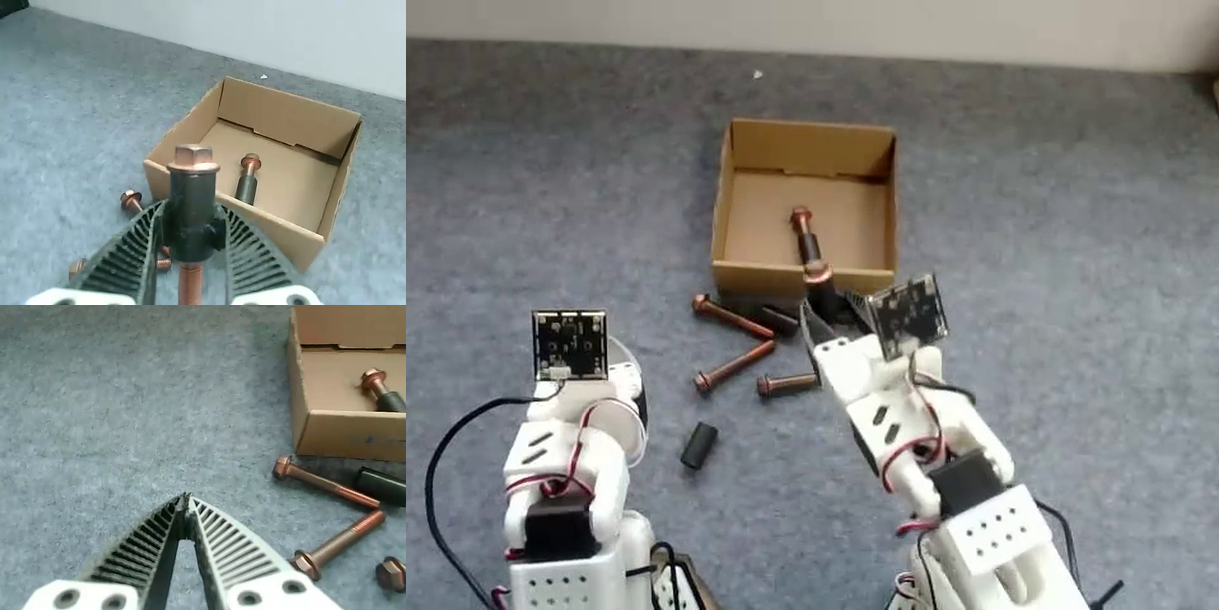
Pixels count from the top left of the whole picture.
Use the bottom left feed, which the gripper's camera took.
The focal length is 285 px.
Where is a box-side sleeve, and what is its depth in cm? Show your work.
Location: (380, 480)
Opposite edges: (377, 499), (386, 474)
Size in pixels = sqrt((386 - 377)^2 + (499 - 474)^2) = 27 px
Actual size: about 1.9 cm
Distance from the camera = focal length * actual size / size in pixels = 285 * 1.9 / 27 = 20.1 cm
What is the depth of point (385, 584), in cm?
17.2
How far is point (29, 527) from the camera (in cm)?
21.6
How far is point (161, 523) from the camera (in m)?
0.111
